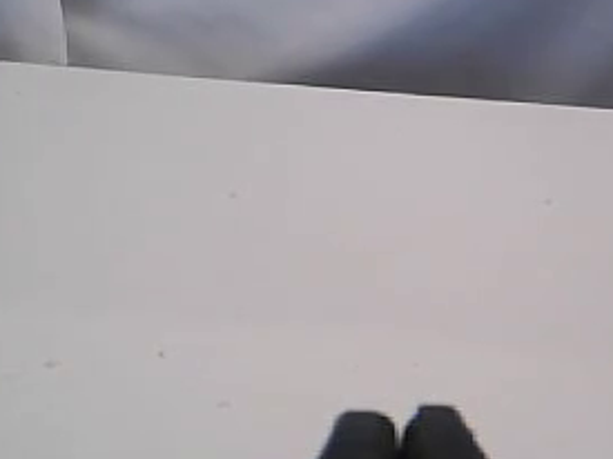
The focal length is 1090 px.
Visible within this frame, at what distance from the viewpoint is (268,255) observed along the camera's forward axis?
0.509 meters

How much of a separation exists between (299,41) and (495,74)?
0.158 metres

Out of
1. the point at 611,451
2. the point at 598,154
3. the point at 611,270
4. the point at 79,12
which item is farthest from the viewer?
the point at 79,12

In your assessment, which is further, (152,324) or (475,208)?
(475,208)

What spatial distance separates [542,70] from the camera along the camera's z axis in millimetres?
864

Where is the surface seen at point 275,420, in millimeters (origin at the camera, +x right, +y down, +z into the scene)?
(-11, 71, 411)

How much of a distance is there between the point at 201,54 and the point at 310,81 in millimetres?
89

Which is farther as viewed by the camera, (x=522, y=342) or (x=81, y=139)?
(x=81, y=139)

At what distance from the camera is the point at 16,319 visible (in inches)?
18.26

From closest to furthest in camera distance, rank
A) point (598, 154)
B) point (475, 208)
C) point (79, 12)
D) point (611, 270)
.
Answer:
point (611, 270) → point (475, 208) → point (598, 154) → point (79, 12)

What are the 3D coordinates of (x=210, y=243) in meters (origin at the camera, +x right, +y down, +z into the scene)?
(-0.044, 0.007, 0.515)

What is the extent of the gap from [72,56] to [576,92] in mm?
408

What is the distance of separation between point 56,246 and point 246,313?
102 millimetres

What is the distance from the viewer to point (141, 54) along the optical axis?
2.938ft

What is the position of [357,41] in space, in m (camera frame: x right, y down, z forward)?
(0.041, -0.149, 0.865)

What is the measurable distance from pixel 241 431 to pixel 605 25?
0.559 meters

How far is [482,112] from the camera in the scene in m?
0.645

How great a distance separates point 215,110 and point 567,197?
21.1 centimetres

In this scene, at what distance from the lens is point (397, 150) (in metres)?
0.600

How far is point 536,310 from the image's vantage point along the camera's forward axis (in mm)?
473

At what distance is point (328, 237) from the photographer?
1.714 feet

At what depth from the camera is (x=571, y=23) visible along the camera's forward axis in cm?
84.4
